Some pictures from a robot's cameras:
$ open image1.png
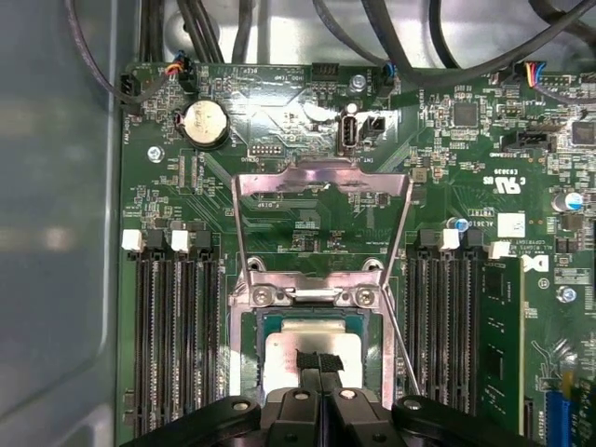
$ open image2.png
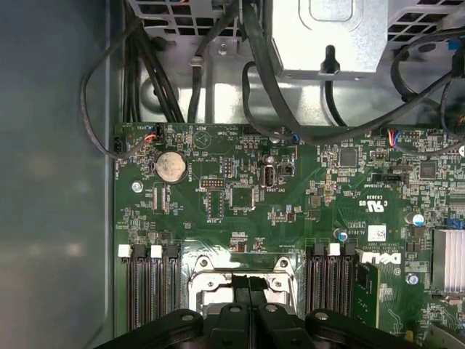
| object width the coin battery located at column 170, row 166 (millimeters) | 23 |
